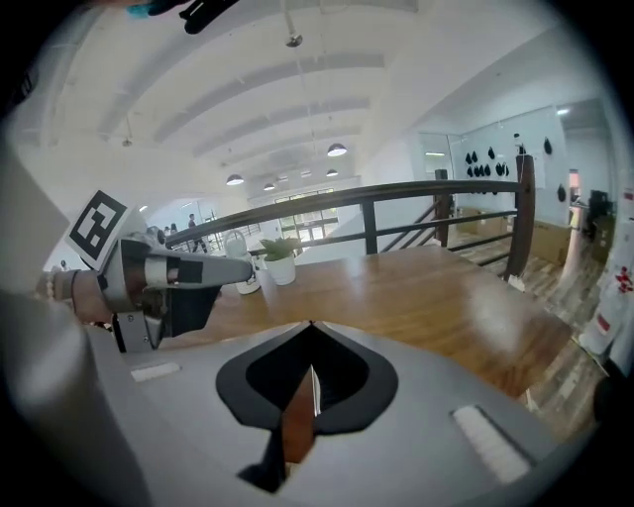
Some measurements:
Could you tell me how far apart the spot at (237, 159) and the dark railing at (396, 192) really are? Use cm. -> About 579 cm apart.
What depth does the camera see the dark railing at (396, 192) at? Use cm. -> Close to 65 cm.
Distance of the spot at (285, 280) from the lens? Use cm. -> Around 49 cm.
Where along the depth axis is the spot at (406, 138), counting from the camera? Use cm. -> The depth is 235 cm.
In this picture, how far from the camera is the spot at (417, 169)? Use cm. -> The depth is 252 cm.
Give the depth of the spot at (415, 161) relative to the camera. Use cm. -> I'd say 248 cm.
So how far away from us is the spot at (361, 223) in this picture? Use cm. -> Maybe 208 cm.
